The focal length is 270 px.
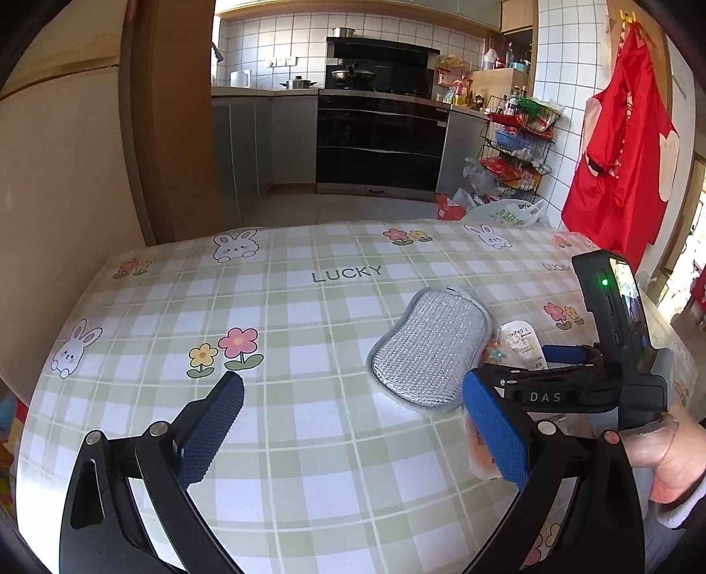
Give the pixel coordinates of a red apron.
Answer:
(617, 145)

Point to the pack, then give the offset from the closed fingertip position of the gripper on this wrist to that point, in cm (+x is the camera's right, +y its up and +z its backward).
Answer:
[520, 349], offset (18.2, -2.5, -11.5)

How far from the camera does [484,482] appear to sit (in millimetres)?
152

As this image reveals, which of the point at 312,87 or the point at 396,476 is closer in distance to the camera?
the point at 396,476

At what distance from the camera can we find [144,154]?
1.376ft

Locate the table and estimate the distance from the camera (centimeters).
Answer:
(309, 463), 16.7 centimeters

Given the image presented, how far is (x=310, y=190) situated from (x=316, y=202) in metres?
0.193

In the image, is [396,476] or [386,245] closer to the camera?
[396,476]

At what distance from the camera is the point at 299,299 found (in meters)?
0.304

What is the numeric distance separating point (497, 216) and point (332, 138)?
1.206 metres

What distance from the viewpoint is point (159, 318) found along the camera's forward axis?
26.2 centimetres

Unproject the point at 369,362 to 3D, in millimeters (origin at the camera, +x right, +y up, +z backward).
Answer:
(17, -62, -237)

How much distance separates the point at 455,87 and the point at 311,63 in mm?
1197

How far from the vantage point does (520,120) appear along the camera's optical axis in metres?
1.001

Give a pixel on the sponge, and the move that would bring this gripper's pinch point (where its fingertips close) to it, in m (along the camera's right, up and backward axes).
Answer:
[430,349], offset (0.074, -0.017, -0.110)

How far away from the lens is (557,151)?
1.030 metres

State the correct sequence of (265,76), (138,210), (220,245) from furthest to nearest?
(265,76), (138,210), (220,245)

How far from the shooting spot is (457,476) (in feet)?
0.521

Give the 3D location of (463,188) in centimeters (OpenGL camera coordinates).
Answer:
(72.0, 67.2, -154.9)

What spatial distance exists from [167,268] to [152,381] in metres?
0.203

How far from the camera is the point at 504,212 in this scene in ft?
3.767
